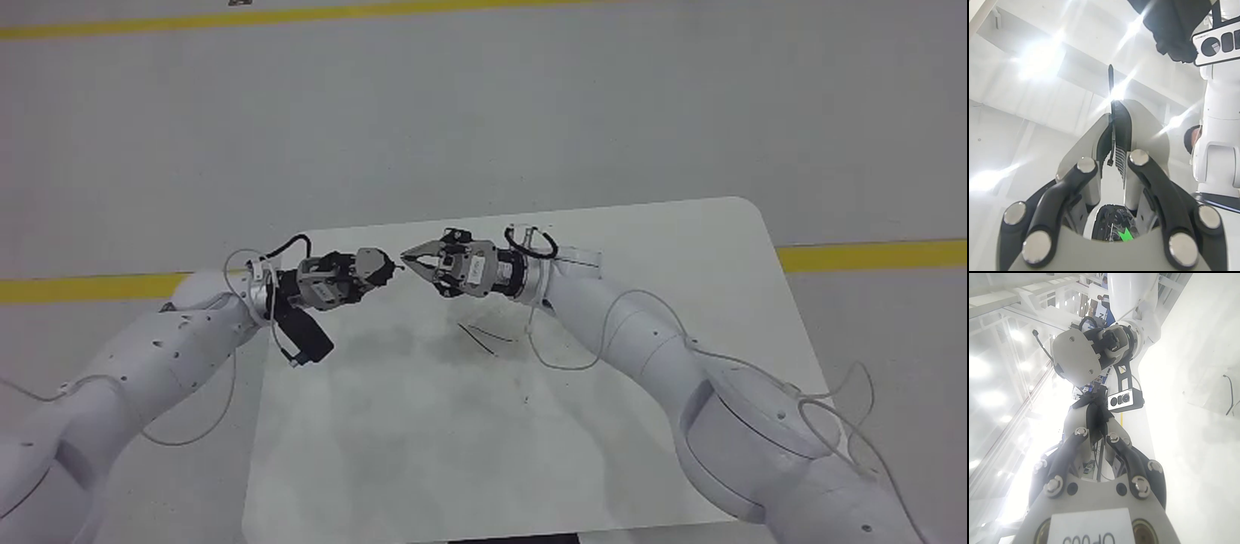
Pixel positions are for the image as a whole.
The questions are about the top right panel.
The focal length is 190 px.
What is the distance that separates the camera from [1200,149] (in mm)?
484

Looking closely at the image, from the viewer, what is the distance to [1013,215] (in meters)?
0.073

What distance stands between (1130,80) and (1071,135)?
2.447 meters

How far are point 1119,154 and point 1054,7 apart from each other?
619.9 cm

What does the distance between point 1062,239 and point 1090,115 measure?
556.4 cm

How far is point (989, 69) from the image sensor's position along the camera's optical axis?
4422mm

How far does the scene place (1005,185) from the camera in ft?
14.934

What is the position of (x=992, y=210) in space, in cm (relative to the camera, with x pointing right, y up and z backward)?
(-238.1, -153.5, -444.3)

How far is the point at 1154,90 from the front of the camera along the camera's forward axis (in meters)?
5.884

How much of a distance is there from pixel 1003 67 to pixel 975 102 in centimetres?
104.1

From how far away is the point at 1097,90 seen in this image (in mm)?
5674

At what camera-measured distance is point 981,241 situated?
14.279 ft

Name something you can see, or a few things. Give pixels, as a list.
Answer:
- black zip tie (1112, 80)

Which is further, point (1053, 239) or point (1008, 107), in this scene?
point (1008, 107)

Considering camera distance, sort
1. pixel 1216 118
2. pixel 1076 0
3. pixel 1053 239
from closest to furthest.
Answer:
pixel 1053 239 → pixel 1216 118 → pixel 1076 0

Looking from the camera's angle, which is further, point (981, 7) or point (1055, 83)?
point (1055, 83)

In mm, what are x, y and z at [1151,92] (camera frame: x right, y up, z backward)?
(1508, 1422, -5975)

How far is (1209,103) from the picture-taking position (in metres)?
0.431
